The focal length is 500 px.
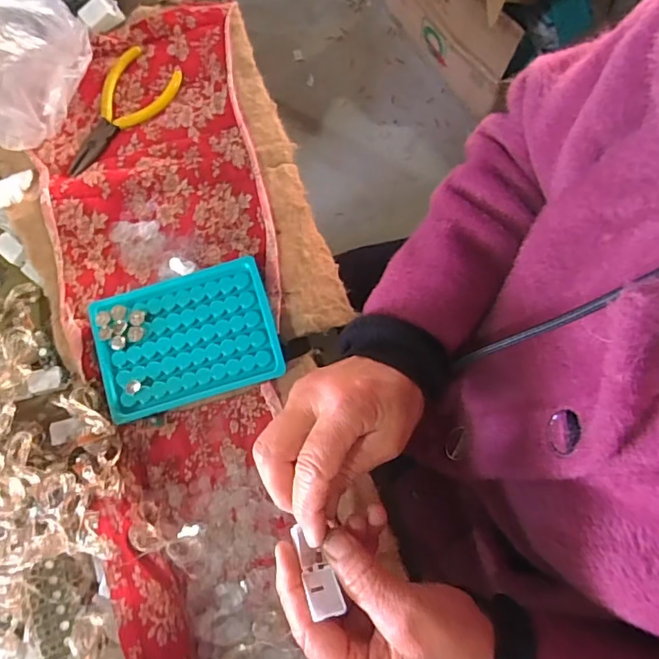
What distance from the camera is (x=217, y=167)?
0.422 m

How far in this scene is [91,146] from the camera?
0.425 metres

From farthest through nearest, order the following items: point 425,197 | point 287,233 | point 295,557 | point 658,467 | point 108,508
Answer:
point 425,197 > point 287,233 > point 108,508 > point 295,557 > point 658,467

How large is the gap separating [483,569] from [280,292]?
0.294m

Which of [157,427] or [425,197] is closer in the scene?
[157,427]

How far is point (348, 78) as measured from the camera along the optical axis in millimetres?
1210

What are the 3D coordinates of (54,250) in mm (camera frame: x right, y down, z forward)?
(-219, -63, 400)

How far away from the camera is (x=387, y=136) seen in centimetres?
116.9

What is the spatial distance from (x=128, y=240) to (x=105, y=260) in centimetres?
2.5

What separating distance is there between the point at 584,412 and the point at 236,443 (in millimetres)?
242

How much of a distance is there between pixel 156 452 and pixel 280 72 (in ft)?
3.614

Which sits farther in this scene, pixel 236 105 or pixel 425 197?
pixel 425 197

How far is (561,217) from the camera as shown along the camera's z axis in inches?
11.61

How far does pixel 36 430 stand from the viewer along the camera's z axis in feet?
1.274

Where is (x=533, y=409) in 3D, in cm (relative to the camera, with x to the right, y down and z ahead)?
(13.7, 5.3, 33.7)

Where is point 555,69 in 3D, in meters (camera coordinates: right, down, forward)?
(0.153, -0.175, 0.339)

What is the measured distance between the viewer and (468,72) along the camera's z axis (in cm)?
106.2

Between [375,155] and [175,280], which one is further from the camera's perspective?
[375,155]

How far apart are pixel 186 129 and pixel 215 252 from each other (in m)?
0.113

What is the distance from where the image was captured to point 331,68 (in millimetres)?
1216

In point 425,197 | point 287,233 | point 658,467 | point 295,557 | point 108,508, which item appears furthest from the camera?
point 425,197

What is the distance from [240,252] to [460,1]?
0.838 m

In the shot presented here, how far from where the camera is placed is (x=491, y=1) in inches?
33.08
